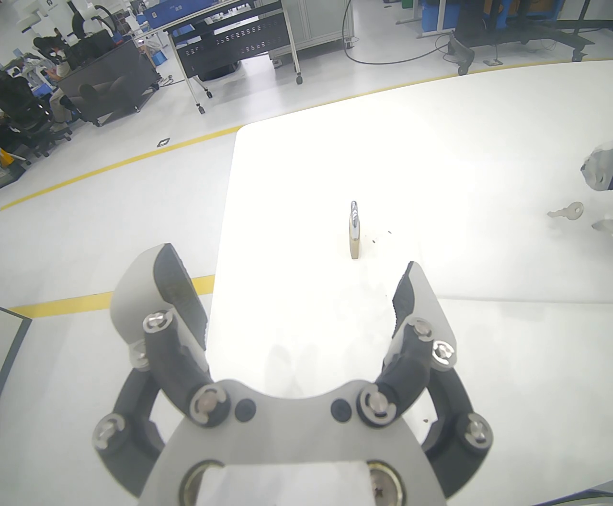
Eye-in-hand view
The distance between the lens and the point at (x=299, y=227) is 0.31 m.
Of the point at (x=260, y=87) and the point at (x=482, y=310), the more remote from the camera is the point at (x=260, y=87).
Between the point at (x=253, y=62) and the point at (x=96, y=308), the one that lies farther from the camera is the point at (x=253, y=62).
